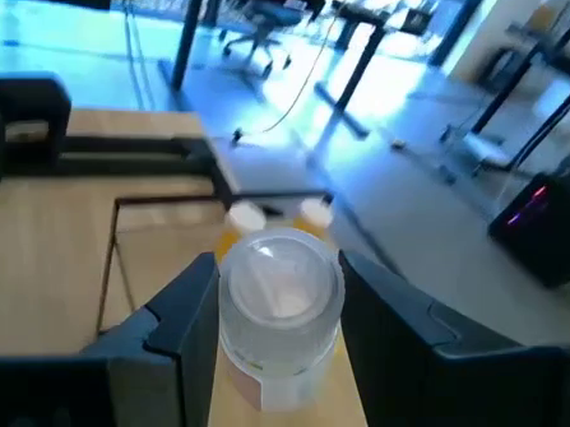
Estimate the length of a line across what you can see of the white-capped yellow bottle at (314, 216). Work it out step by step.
True span ≈ 2.5 cm
Endpoints: (299, 210), (331, 224)
Apparent span = sqrt((331 - 299)^2 + (224 - 210)^2) = 35 px
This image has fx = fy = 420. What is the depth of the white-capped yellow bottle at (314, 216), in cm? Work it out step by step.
Distance = focal length * true span / apparent span = 420 * 2.5 / 35 = 30.0 cm
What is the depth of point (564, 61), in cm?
266.0
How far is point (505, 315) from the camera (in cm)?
197.7
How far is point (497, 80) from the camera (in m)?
4.75
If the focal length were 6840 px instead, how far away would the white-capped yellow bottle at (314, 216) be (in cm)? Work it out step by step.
Distance = focal length * true span / apparent span = 6840 * 2.5 / 35 = 488.6 cm
